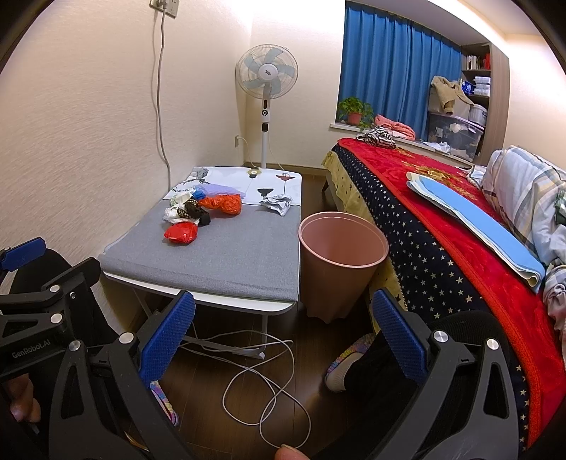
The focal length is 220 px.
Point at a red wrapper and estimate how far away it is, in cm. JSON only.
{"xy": [181, 233], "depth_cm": 47.4}
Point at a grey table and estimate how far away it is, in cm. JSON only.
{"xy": [244, 262], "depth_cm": 44.2}
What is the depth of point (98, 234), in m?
0.382
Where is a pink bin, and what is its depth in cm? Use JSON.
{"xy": [341, 255], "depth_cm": 70.9}
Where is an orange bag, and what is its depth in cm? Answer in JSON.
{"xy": [221, 204], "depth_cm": 57.6}
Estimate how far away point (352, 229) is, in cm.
65.8
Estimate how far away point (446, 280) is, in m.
0.299
